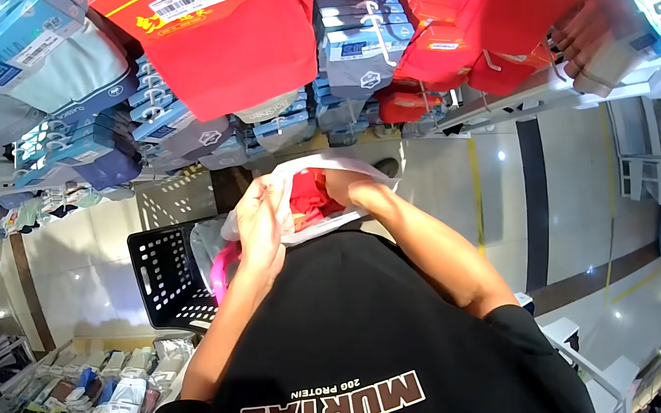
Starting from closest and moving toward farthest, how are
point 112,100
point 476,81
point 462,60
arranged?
point 112,100 → point 462,60 → point 476,81

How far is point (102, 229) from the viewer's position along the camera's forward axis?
1.521 meters

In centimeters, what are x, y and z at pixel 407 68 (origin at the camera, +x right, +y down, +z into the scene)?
(15.4, -27.2, 53.2)

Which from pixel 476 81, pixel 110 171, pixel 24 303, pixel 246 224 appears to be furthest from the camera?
pixel 24 303

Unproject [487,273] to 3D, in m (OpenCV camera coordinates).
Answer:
(0.205, 0.078, 0.347)

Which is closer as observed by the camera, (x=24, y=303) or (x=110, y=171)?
(x=110, y=171)

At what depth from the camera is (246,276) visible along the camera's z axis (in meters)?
0.349

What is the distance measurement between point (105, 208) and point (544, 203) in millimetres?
2859

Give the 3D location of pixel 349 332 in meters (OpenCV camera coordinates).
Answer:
(0.021, 0.122, 0.278)

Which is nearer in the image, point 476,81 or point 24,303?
point 476,81

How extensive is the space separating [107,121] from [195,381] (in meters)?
0.427

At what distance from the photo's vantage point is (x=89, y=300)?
1.590m

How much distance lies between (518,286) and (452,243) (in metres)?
1.779

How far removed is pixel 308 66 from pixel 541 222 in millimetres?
2051

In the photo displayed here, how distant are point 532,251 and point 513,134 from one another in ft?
2.515

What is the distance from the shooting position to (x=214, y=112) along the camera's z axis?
0.831ft

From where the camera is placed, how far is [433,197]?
1.528 meters

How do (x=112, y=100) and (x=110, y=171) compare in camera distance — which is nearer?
(x=112, y=100)

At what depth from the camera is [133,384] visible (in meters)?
0.832

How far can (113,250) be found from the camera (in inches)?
59.71

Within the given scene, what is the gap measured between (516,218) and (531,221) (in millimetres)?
140

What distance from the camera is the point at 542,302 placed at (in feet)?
5.423

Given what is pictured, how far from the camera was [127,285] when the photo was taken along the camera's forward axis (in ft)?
5.031
